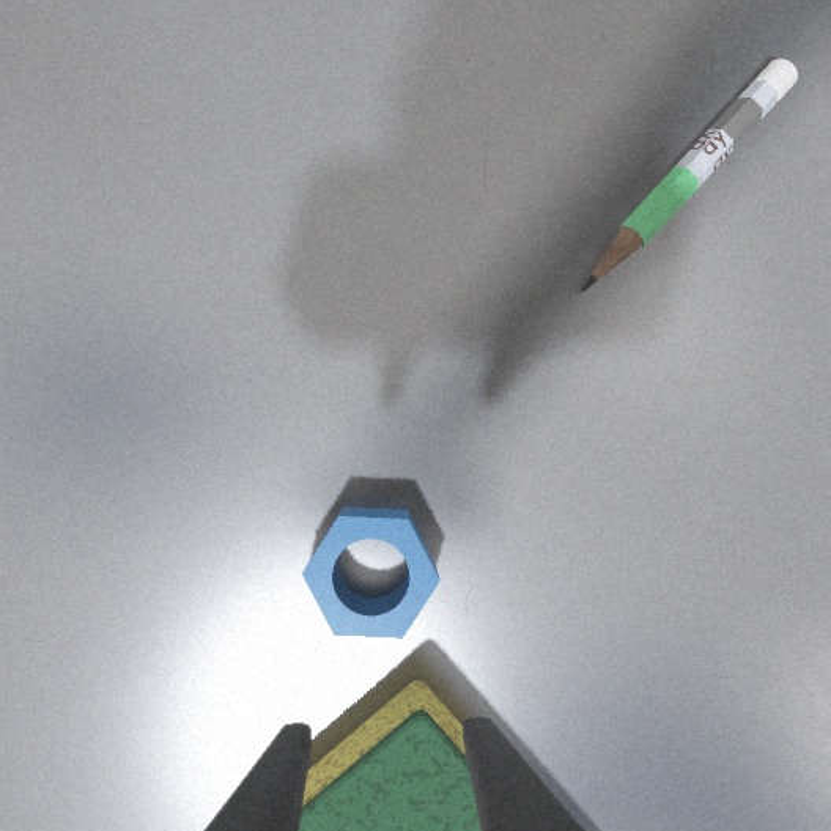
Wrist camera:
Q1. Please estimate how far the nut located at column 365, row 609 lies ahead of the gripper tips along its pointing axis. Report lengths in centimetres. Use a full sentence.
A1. The along-axis distance from the fingertips to the nut located at column 365, row 609 works out to 10.0 cm.

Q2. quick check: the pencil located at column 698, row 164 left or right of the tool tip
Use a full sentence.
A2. In this image, the pencil located at column 698, row 164 sits on the gripper's right.

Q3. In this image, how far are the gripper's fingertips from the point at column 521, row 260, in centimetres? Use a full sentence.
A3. From the fingertips, the distance to the point at column 521, row 260 comes to 16.4 cm.

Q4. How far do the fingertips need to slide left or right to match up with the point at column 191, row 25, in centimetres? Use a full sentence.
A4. The lateral move that lines the hand up with the point at column 191, row 25 is 6.6 cm left.

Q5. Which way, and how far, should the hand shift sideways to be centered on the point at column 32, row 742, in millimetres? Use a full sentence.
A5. Taken left-right from the claw, the point at column 32, row 742 is located 124 mm left.

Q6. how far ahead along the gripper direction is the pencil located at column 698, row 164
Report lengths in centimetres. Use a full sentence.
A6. Only counting the approach direction, the pencil located at column 698, row 164 is forward of the fingertip plane by 10.8 cm.

